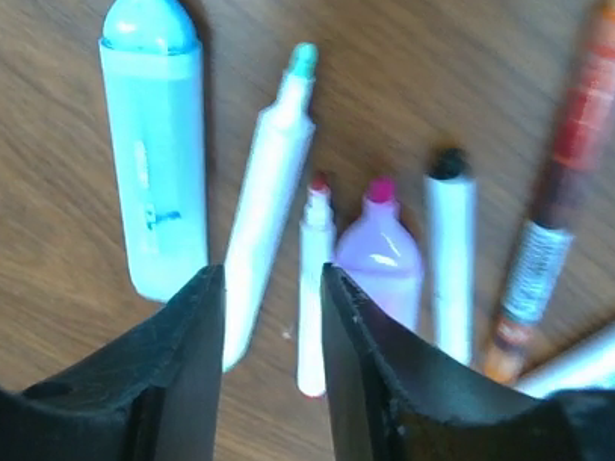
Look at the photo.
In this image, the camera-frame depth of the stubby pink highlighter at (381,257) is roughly 6.2 inches.
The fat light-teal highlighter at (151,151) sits 5.7 inches from the camera.
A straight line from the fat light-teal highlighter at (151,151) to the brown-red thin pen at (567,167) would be 3.9 inches long.
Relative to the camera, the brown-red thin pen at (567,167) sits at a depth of 5.5 inches.
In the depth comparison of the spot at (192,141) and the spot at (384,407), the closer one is the spot at (384,407).
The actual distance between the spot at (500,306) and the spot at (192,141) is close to 4.0 inches.
